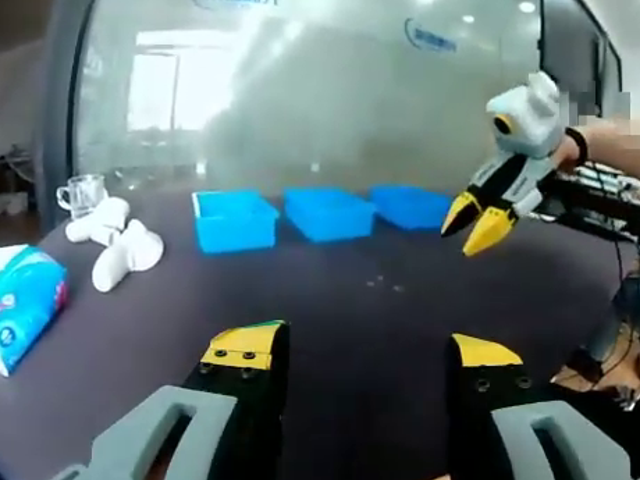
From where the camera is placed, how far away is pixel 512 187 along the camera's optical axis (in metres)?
0.249

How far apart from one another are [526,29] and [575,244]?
1231 millimetres

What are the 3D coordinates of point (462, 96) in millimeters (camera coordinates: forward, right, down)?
(891, 511, -517)

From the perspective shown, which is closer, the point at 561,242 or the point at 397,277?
the point at 397,277

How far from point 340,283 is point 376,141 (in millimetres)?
617

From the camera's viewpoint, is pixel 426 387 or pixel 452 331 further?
pixel 452 331

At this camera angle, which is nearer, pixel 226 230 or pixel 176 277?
pixel 176 277

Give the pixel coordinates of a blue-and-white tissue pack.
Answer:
(10, 302)

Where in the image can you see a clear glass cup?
(81, 195)

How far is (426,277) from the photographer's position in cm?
35.2

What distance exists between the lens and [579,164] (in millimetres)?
237

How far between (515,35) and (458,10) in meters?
0.422

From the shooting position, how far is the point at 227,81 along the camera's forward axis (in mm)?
620

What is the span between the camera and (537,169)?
232 mm

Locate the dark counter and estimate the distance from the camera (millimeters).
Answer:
(356, 313), 282 millimeters

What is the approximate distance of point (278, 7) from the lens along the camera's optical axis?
0.581 metres

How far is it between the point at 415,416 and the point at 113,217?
0.499 meters

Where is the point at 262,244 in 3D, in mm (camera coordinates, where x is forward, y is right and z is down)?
(423, -84, 7)

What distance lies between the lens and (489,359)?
0.080 metres

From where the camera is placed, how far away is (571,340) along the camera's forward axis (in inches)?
7.88
